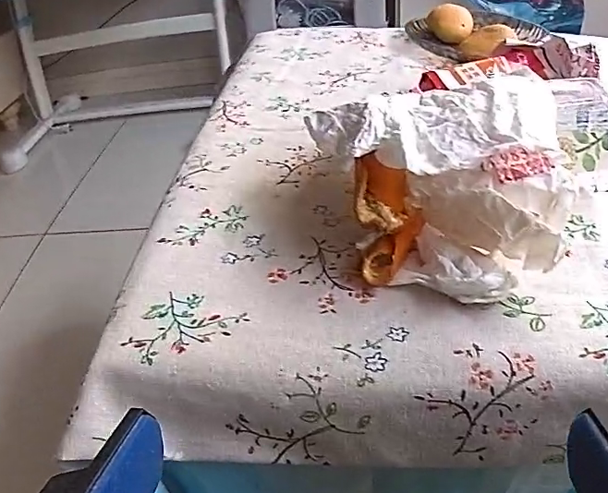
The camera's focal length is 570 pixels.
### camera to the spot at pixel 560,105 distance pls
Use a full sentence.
The spot at pixel 560,105 sits 11.7 in from the camera.

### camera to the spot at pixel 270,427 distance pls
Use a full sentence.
The spot at pixel 270,427 sits 9.2 in from the camera.

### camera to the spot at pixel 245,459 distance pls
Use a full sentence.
The spot at pixel 245,459 sits 9.4 in from the camera.

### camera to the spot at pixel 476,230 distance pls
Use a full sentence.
The spot at pixel 476,230 sits 9.8 in from the camera.

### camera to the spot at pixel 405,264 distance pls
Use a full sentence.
The spot at pixel 405,264 sits 10.6 in from the camera.

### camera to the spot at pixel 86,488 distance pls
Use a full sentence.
The spot at pixel 86,488 sits 3.3 in from the camera.

